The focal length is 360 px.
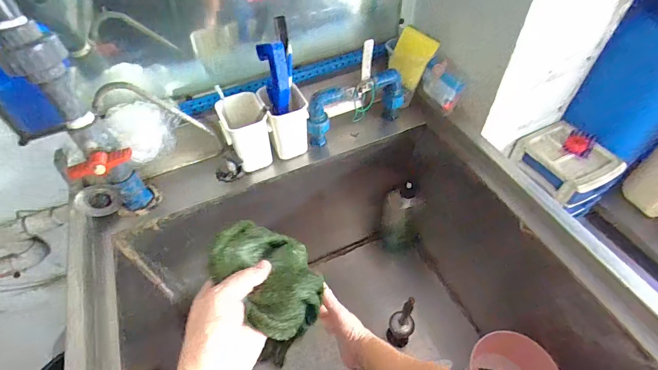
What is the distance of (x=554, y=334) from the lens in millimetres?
620

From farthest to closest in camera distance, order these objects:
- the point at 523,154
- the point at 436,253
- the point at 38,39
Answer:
1. the point at 436,253
2. the point at 523,154
3. the point at 38,39

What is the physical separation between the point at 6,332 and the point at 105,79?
1012mm

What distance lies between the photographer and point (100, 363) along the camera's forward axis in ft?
1.50

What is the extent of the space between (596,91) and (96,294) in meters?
1.12

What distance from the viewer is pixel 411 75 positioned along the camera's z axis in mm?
705

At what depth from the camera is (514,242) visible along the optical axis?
619 millimetres

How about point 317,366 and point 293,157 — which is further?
point 317,366

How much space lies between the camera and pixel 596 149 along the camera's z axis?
750mm

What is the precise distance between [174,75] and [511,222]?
67.3 cm

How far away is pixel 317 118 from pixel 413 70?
218mm

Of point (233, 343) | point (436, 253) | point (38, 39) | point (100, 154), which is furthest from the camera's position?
point (436, 253)

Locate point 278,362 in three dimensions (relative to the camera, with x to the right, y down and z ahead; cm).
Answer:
(-7.6, 26.8, 53.9)

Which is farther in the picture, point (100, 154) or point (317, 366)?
point (317, 366)

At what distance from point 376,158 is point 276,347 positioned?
0.48 meters

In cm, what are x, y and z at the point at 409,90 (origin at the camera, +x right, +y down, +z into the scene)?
(16.4, -19.3, 72.8)

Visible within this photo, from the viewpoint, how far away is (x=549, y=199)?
0.56 meters

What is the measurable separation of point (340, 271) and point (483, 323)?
0.37 meters

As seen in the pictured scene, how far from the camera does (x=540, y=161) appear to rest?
0.77 metres

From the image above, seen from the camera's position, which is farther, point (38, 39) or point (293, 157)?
point (293, 157)

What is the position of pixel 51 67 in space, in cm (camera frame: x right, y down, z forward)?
(-34.5, -14.6, 44.3)

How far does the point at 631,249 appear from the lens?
0.85 m

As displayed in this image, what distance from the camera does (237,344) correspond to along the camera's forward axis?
31.1cm
